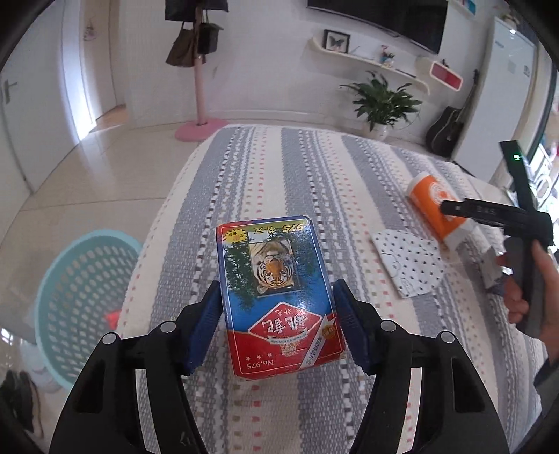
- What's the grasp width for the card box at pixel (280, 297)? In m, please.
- That'd be about 0.058 m.
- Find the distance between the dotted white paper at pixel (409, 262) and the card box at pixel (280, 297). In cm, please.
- Just about 17.7 cm.
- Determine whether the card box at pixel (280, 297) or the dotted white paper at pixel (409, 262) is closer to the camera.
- The card box sits closer.
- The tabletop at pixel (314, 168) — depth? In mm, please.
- About 318 mm.
